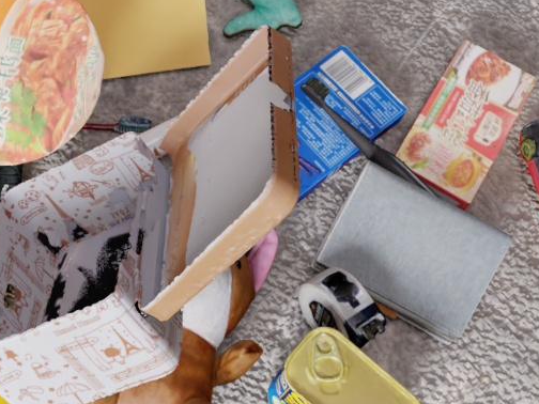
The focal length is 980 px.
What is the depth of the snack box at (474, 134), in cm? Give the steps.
Edge pixels: (501, 57), (430, 184)
Real span ≈ 13.0 cm
Span in the image = sqrt((501 - 430)^2 + (184 - 57)^2) = 145 px
Depth = focal length * real span / span in the image = 980 * 13.0 / 145 = 87.9 cm
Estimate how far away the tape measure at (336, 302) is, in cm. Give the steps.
Edge pixels: (313, 276), (365, 345)
Real span ≈ 6.7 cm
Span in the image = sqrt((365 - 313)^2 + (345 - 276)^2) = 86 px
Depth = focal length * real span / span in the image = 980 * 6.7 / 86 = 76.3 cm
